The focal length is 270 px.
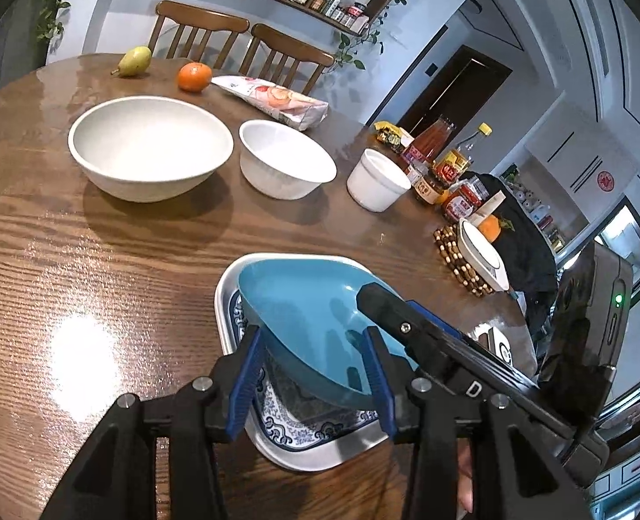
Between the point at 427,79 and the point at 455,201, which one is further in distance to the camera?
the point at 427,79

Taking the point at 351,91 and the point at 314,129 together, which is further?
the point at 351,91

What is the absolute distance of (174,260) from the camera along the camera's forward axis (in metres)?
0.173

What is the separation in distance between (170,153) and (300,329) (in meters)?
0.203

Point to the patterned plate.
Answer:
[299, 426]

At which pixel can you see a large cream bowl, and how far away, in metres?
[150,148], 0.204 metres

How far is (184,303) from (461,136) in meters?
3.269

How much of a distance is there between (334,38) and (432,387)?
61.94 inches

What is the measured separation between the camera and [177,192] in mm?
168

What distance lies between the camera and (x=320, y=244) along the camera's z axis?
27.2 centimetres

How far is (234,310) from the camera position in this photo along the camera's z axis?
0.529 ft

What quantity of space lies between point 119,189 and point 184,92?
0.326m

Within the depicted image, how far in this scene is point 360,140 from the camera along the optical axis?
614 mm

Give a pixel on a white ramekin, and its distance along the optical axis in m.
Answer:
[378,178], 0.336 m

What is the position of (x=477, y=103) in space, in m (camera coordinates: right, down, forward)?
(1.849, -1.841, 2.352)

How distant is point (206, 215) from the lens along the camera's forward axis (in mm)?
216

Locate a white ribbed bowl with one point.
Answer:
[286, 159]

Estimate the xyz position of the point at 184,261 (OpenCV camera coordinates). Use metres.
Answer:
(-0.098, 0.001, 0.179)

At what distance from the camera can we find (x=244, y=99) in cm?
40.4

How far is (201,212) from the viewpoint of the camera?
215mm

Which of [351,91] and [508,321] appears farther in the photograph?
[351,91]

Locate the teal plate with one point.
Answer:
(312, 325)
